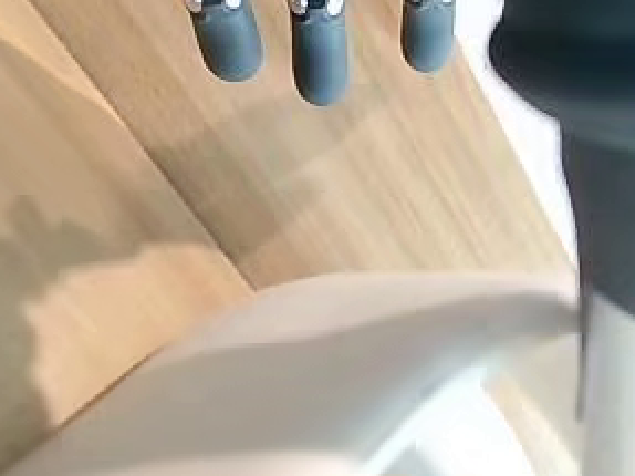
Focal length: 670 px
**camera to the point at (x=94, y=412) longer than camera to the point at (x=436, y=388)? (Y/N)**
Y

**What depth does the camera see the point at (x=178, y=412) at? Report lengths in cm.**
10.4 cm

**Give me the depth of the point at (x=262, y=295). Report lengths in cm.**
13.0 cm

